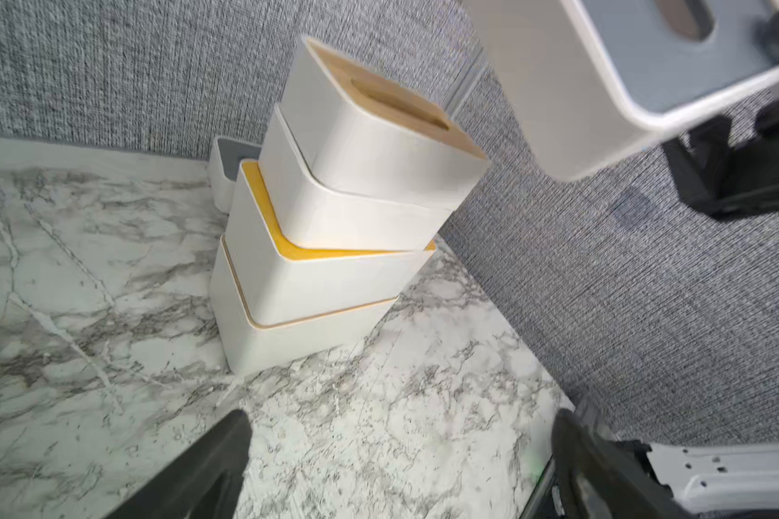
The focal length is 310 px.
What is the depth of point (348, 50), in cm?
61.5
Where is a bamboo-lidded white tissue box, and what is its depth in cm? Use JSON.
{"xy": [380, 143], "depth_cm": 21.9}
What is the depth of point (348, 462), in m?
0.351
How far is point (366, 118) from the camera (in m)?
0.202
